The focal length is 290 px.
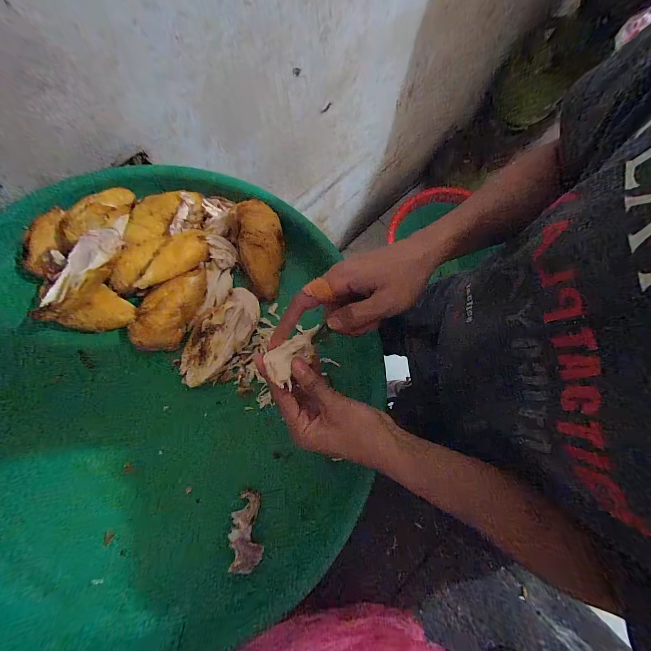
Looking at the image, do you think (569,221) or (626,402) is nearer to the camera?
(626,402)

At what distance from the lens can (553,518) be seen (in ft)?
0.746

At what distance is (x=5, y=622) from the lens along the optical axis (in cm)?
30.7

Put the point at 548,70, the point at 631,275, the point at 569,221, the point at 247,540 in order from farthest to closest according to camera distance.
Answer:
1. the point at 548,70
2. the point at 247,540
3. the point at 569,221
4. the point at 631,275

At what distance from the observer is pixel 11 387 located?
370mm

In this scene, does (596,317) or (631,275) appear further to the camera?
(596,317)

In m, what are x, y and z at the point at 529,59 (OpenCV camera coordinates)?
(0.810, -1.058, 1.146)

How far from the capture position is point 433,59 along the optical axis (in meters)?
0.855

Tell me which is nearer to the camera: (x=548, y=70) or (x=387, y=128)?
(x=387, y=128)

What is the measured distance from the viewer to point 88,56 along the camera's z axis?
332 millimetres

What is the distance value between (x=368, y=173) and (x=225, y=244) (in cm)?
84.0

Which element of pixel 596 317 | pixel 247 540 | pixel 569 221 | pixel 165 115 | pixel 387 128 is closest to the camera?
pixel 596 317

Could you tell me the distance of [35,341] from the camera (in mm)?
381

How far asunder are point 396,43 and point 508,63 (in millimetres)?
776

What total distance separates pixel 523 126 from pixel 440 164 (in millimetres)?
409

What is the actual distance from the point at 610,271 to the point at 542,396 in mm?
110

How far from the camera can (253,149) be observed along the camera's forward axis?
1.986 feet

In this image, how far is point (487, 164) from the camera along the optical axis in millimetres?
1447

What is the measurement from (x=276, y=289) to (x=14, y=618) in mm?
459

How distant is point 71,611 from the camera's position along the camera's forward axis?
31.3 cm

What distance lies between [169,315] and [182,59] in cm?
35.7

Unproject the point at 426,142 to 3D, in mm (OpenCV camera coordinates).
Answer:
(403, -731, 1153)

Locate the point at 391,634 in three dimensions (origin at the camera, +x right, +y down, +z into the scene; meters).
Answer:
(0.063, 0.295, 0.275)
